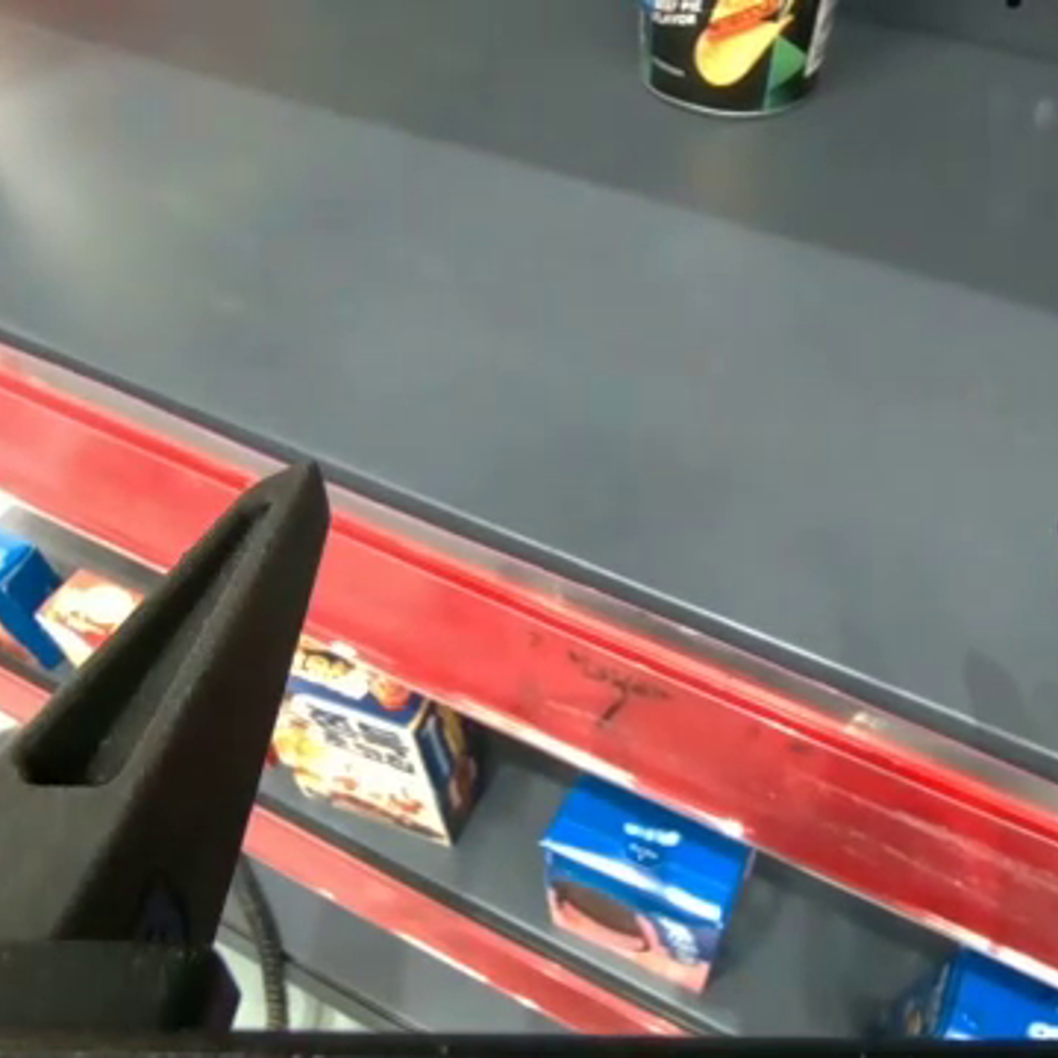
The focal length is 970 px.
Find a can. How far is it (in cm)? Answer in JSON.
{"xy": [733, 48], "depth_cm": 30.6}
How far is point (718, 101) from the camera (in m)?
0.320
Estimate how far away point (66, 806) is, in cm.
7.2
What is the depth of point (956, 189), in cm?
28.9
